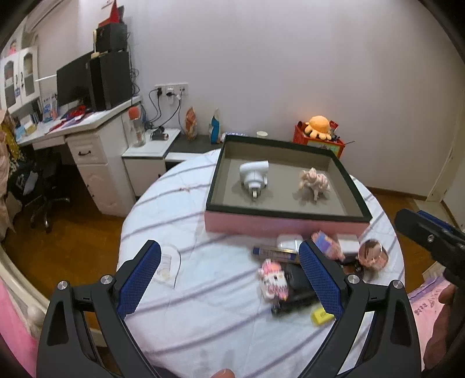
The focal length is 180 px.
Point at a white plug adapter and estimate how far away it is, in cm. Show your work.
Location: (253, 176)
Endpoints: (253, 161), (255, 199)
Size in pixels = sqrt((255 - 253)^2 + (199 - 161)^2) = 38 px
True size: about 6.9 cm
Distance = focal length * true size / size in pixels = 180 * 6.9 / 38 = 32.7 cm
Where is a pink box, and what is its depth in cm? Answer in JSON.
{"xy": [279, 225], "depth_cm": 25.0}
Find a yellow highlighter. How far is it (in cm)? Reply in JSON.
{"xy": [322, 316], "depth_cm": 16.2}
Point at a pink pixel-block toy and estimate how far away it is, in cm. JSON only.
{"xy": [273, 279], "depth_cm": 19.6}
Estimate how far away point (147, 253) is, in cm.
9.2
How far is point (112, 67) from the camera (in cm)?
69.7
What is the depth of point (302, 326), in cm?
16.2
